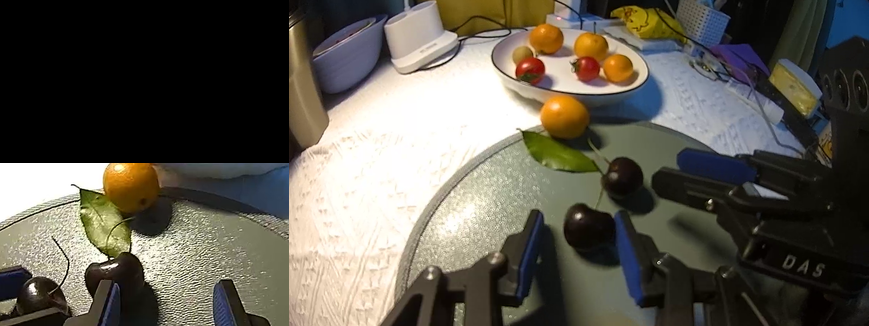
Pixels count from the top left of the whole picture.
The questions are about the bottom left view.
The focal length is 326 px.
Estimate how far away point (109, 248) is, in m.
0.183
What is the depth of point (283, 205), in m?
0.180
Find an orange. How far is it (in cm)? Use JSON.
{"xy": [130, 183], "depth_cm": 18.2}
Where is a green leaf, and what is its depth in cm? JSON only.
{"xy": [104, 222], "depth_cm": 19.8}
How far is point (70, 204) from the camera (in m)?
0.221
